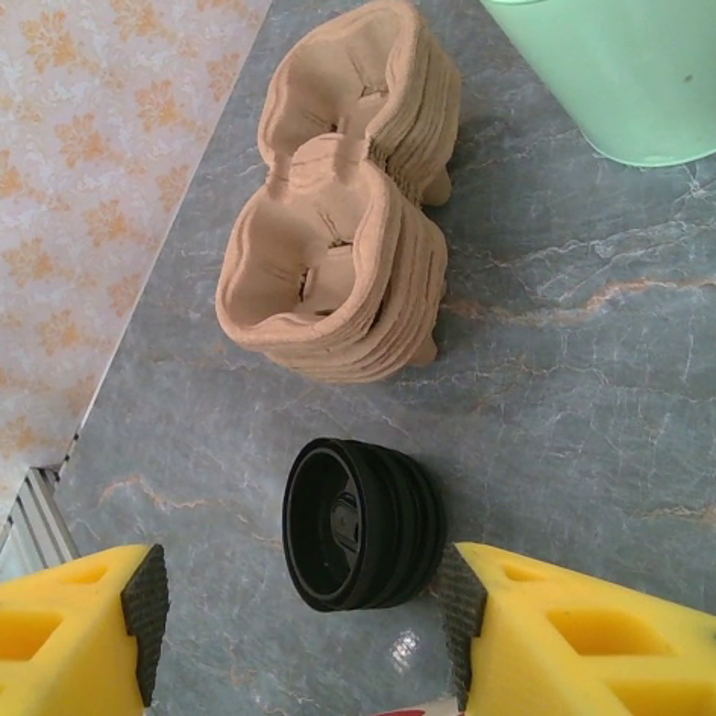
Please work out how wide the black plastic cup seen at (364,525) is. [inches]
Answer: 3.7 inches
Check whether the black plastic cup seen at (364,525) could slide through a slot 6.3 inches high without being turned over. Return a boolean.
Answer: True
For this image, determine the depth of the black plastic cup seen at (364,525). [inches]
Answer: 11.2 inches
